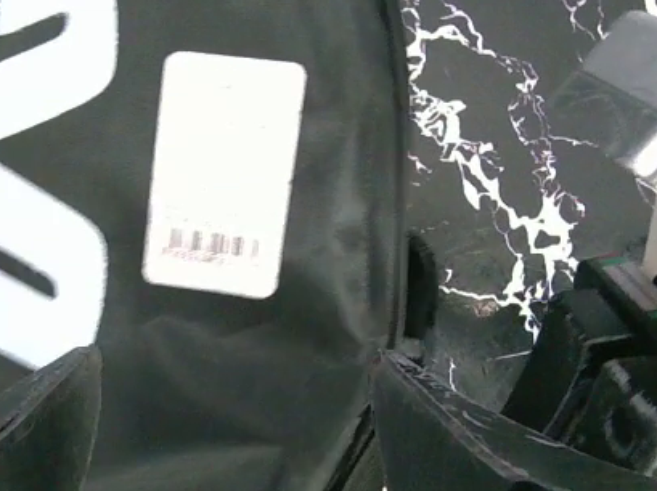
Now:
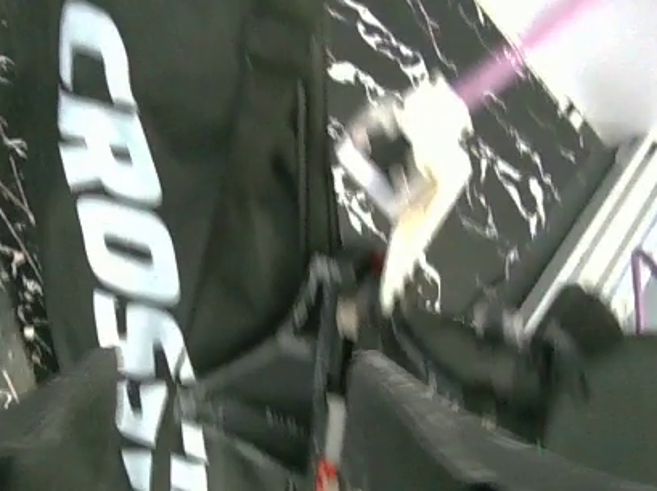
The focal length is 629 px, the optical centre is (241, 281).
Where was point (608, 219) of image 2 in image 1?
out of view
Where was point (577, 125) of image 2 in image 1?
out of view
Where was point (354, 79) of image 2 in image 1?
out of view
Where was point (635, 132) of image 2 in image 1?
out of view
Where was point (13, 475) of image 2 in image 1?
on the gripper
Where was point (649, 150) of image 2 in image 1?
out of view
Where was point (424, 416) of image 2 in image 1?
on the gripper
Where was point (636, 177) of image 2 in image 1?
out of view
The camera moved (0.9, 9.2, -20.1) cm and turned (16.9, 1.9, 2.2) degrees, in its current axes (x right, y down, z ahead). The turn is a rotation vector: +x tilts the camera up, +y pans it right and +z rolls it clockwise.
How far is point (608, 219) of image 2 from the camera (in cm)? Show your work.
In image 1: out of view, so can't triangulate
Estimated depth ~ 61.8 cm
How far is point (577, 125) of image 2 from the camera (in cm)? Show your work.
In image 1: out of view, so can't triangulate
Estimated depth ~ 62.5 cm
